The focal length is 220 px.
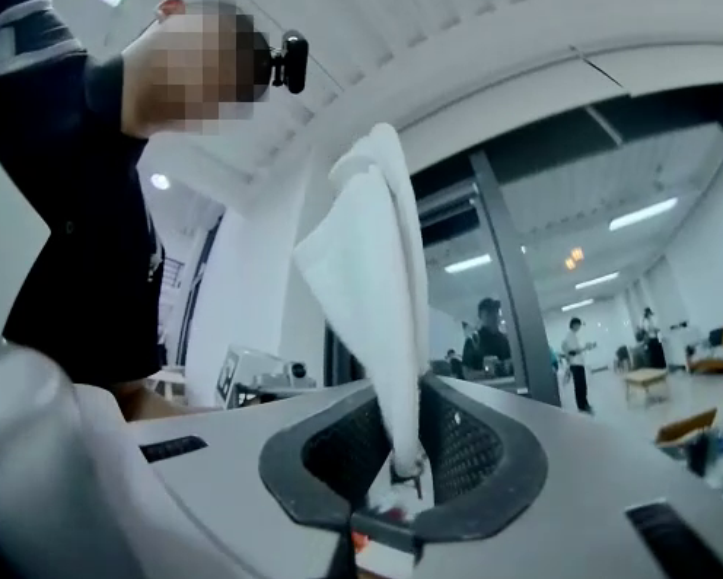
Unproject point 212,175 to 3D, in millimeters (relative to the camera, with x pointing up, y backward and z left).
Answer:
(1009, -1774, 1440)

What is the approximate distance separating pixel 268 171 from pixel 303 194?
0.980 m

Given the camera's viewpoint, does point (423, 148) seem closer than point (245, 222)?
Yes

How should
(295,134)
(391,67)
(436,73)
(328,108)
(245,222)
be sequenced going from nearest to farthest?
(436,73) < (391,67) < (328,108) < (295,134) < (245,222)

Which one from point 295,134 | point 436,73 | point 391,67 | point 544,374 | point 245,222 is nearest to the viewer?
point 544,374

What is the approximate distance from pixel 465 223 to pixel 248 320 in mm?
1256

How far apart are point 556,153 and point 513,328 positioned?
3.379 ft

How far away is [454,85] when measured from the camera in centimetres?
86.7

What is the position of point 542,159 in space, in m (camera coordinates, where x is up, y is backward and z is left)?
(0.696, -0.802, -0.948)

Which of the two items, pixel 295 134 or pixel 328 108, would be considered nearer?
pixel 328 108

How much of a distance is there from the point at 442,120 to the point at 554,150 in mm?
664

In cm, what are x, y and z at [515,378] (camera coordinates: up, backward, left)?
(-29.2, -55.9, -46.3)

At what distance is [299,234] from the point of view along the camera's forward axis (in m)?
1.152

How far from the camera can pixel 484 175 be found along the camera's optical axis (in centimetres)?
75.0

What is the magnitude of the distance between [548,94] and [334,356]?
1669mm

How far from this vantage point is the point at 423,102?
1.007m

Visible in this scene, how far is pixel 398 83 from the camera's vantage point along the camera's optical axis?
0.946 meters

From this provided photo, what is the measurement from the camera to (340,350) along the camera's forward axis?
111.0cm

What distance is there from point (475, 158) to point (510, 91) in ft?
1.654

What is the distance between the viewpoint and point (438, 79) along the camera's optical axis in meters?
0.859

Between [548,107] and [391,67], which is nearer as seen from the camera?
[548,107]

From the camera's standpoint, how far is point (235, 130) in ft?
5.023

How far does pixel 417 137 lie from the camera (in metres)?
1.053
